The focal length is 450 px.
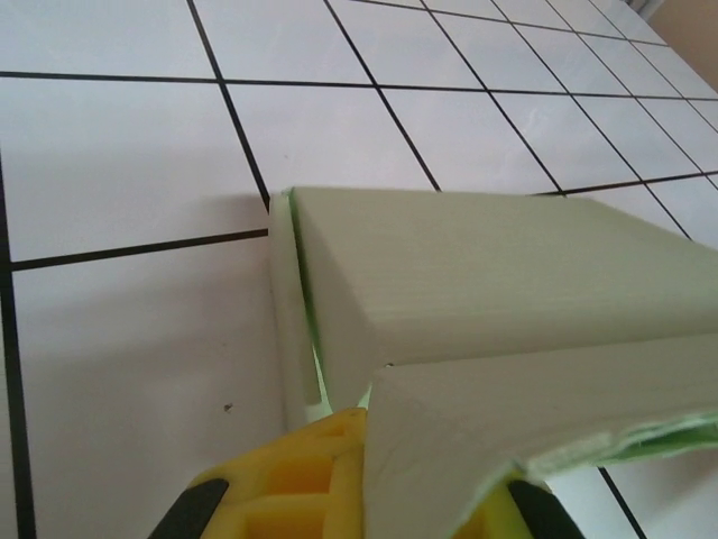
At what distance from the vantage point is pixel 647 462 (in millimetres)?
201

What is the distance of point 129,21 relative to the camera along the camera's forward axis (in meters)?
0.237

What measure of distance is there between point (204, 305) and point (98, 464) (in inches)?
2.40

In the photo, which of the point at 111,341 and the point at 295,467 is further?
the point at 111,341

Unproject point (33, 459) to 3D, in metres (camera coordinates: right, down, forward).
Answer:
(-0.093, 0.054, 0.126)

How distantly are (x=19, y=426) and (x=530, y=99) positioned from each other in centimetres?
37.1

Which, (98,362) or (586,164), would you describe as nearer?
(98,362)

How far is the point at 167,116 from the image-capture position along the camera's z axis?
211mm

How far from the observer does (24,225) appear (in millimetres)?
160

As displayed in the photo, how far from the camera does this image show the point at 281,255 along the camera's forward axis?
0.178 meters

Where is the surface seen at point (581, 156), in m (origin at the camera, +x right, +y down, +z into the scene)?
(0.168, -0.086, 0.330)

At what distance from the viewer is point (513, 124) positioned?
0.320 meters

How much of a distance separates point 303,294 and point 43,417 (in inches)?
3.57

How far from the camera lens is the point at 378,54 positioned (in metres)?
0.306

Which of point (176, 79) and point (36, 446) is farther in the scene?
point (176, 79)

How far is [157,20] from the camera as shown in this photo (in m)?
0.245

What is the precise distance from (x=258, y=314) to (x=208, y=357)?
0.083 feet
